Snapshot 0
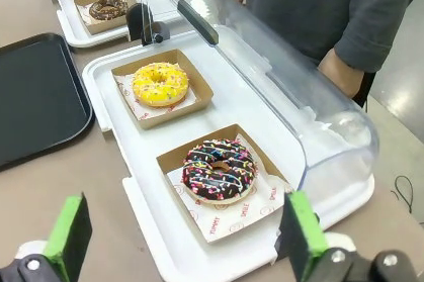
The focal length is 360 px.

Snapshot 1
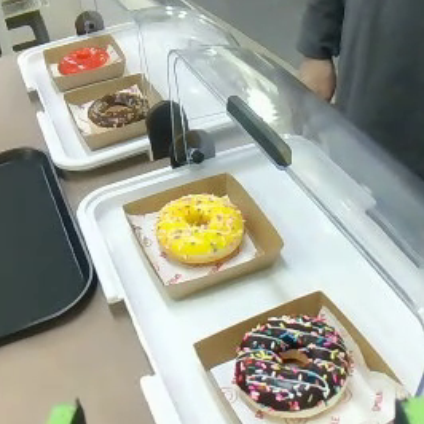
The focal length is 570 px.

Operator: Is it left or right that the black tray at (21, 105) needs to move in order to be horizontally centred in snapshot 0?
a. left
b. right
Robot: b
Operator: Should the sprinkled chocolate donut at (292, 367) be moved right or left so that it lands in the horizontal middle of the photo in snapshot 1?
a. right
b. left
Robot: b
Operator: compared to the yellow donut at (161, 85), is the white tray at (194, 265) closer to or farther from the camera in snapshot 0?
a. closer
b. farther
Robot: a
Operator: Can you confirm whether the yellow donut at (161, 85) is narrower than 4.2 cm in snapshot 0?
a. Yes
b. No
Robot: b
